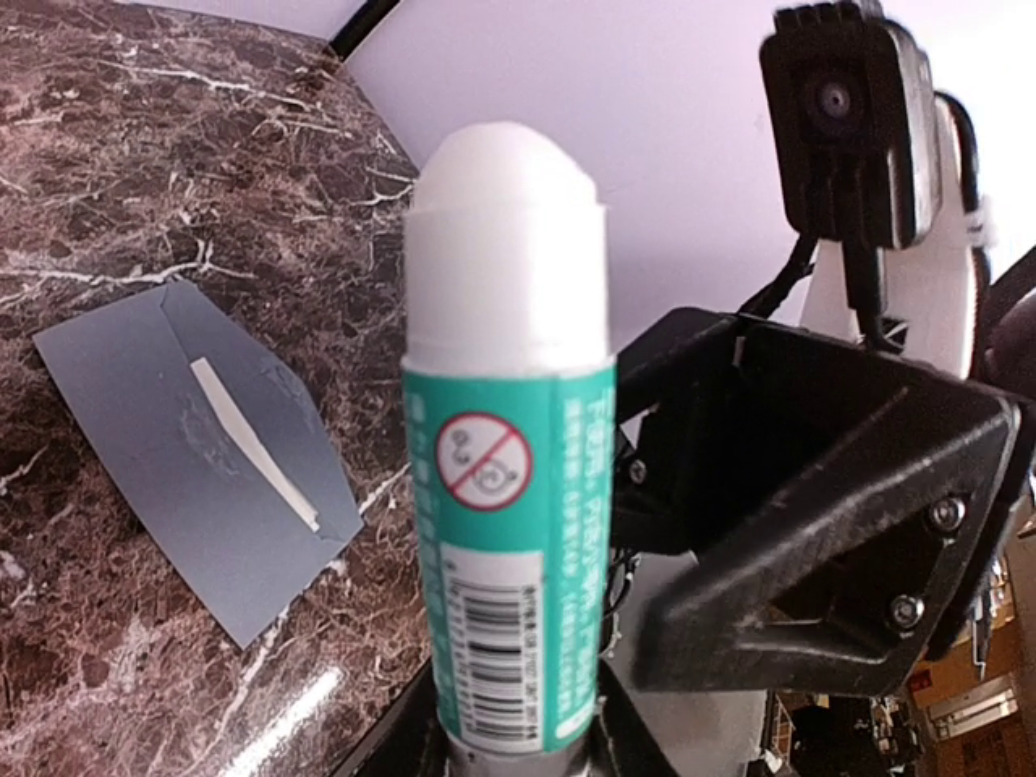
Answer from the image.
> The white cap seen at 505,219 width?
Approx. 2.0 centimetres.
> How much distance separates the camera from the glue stick seen at 509,363?
Approx. 5.1 centimetres.
